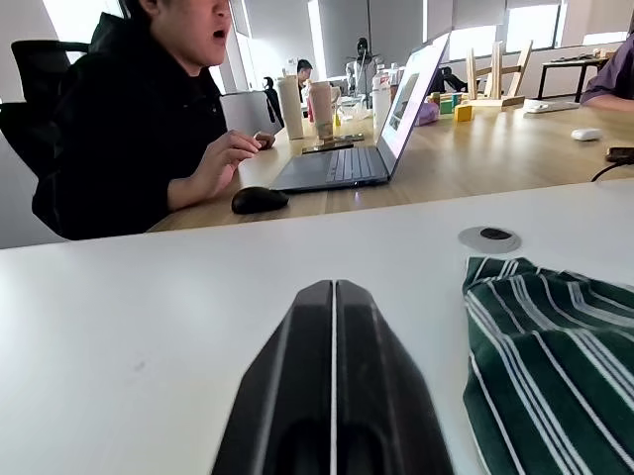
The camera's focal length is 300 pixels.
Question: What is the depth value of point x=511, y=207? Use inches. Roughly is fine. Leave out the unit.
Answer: 14

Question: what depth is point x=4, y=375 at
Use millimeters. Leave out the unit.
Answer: 242

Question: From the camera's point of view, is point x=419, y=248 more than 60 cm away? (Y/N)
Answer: N

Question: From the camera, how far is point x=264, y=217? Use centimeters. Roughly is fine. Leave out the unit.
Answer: 48

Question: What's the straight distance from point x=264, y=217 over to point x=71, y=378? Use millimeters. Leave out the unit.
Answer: 313

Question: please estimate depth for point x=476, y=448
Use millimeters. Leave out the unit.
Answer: 148

